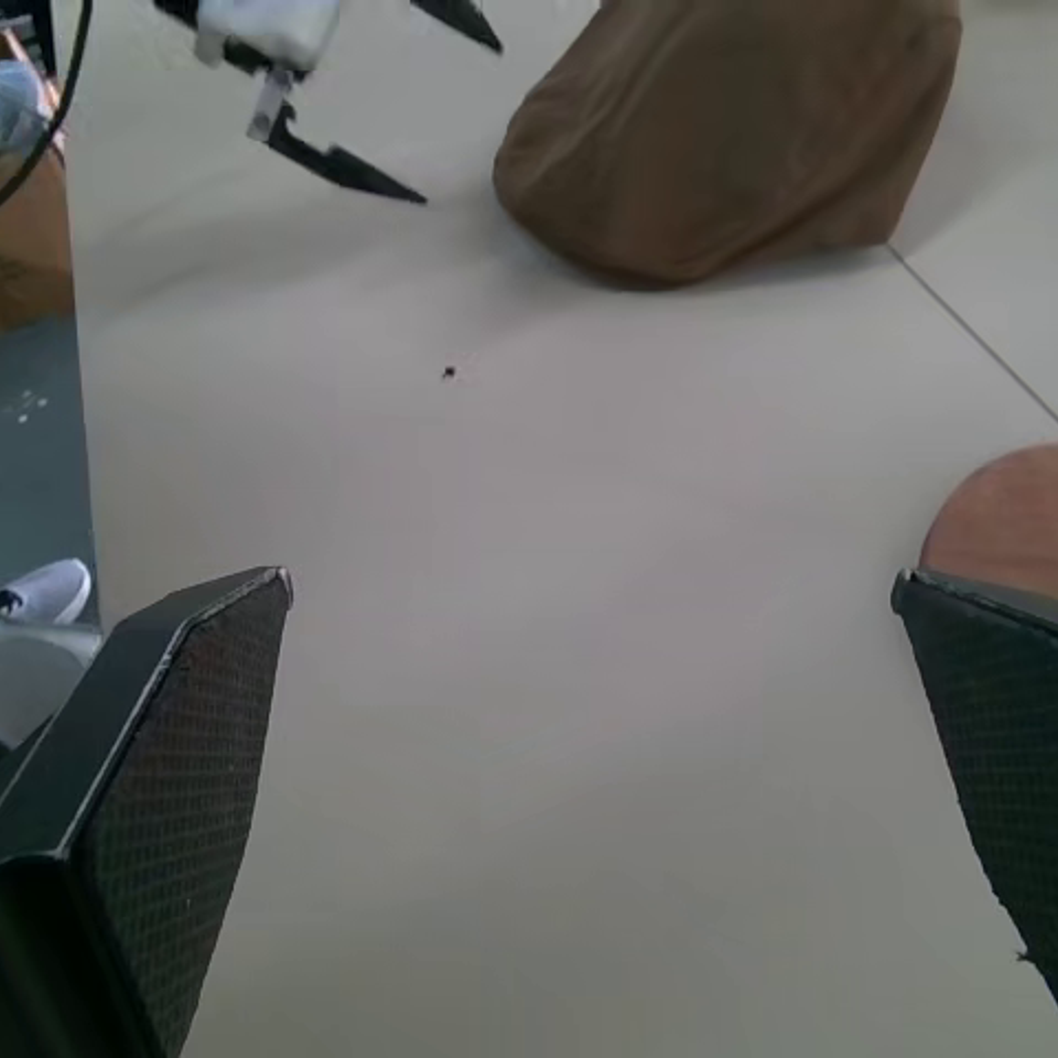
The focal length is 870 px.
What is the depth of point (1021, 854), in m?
0.079
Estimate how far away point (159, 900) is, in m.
0.066
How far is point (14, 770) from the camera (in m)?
0.063
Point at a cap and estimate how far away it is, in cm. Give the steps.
Pixel: (732, 124)
Edge pixels: (501, 144), (931, 144)
Size in the image = 931 - 501 = 430 px
Real size ≈ 20.4 cm
Depth = focal length × real size / size in the image = 870 × 20.4 / 430 = 41.3 cm
